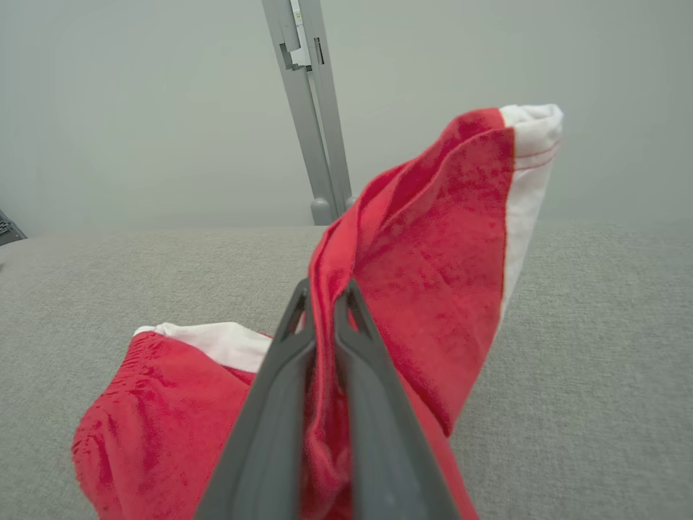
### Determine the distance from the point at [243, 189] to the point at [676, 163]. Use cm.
~68.8cm

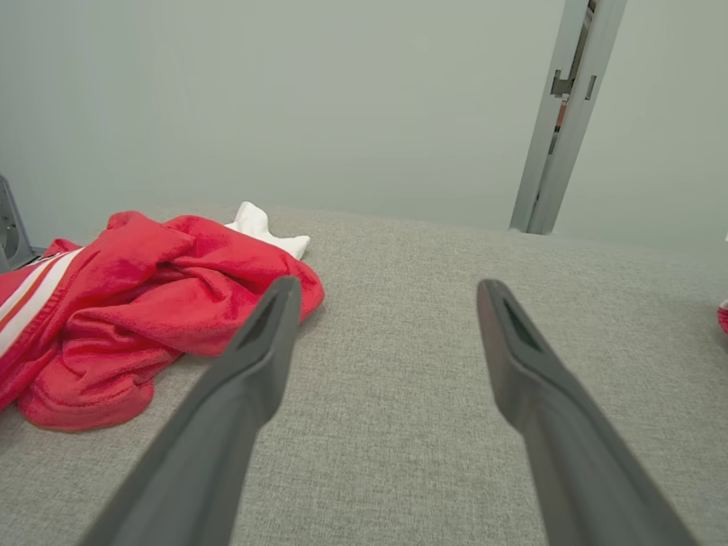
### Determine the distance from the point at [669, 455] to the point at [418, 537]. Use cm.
~14.3cm

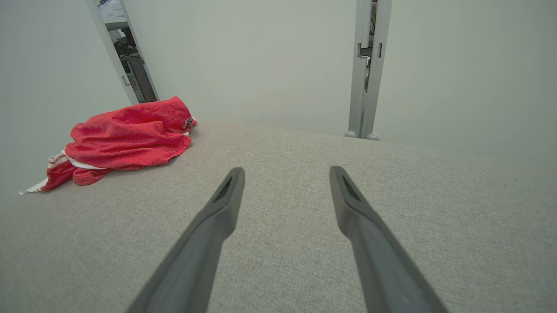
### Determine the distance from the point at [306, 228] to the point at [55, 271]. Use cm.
~30.0cm

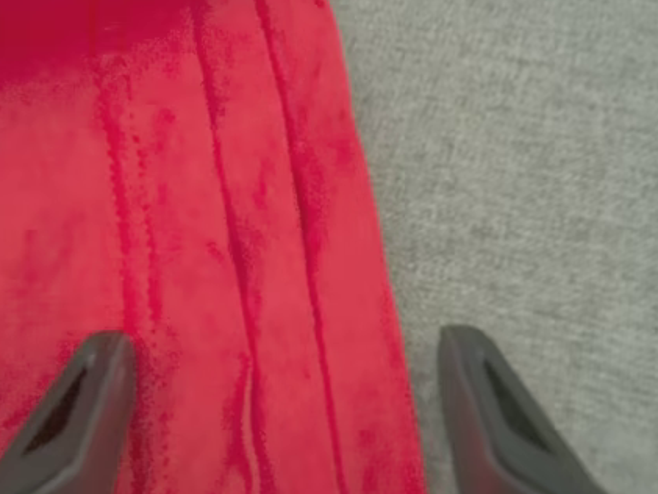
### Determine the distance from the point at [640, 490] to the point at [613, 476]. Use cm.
~0.3cm

